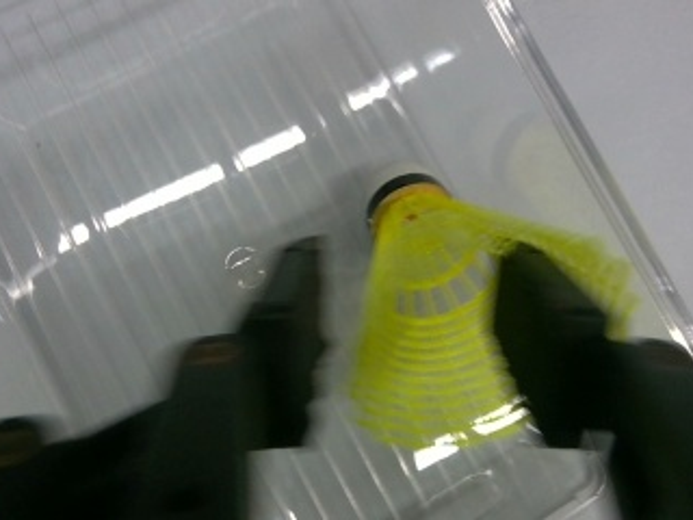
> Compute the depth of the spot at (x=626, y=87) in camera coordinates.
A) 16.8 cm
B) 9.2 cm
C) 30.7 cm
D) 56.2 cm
A
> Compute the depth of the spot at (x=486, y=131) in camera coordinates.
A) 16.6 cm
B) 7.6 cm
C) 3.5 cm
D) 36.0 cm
A
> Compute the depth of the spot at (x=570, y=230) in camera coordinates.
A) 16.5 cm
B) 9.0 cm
A
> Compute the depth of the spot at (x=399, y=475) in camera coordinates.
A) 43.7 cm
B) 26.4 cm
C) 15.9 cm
C
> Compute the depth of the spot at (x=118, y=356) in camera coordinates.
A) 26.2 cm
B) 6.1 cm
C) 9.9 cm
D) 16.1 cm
D
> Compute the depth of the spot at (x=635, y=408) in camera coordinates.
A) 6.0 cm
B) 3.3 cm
A
